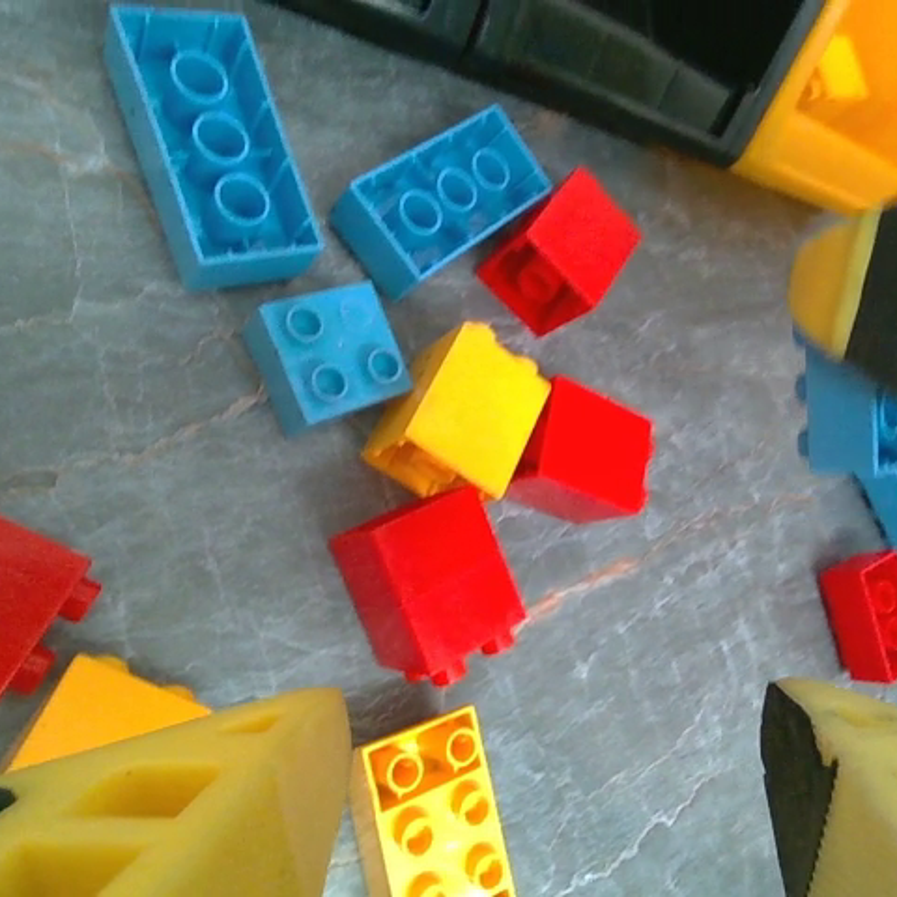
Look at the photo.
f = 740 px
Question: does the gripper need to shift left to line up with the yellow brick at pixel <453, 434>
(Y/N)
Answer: Y

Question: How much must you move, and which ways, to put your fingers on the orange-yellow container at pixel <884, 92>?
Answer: 161 mm right, 74 mm up and 330 mm forward in the gripper frame.

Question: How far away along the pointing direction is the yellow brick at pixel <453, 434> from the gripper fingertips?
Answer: Roughly 104 mm ahead of the tips.

